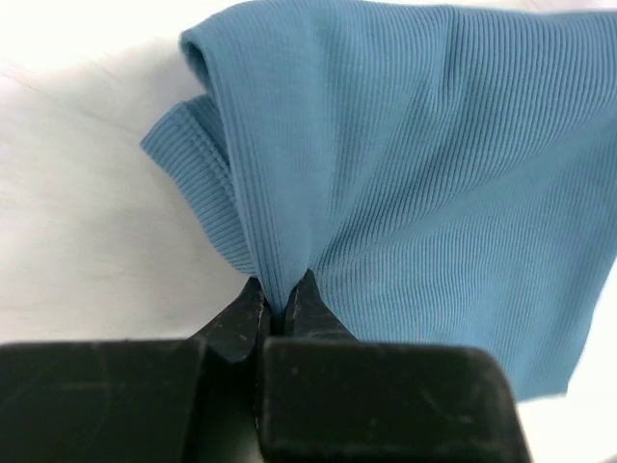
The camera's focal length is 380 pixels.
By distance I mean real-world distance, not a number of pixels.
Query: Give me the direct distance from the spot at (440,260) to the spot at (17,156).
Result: 0.171 m
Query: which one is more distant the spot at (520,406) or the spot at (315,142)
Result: the spot at (520,406)
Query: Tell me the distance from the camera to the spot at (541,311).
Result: 0.205 m
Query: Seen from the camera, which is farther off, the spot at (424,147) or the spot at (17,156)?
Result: the spot at (424,147)
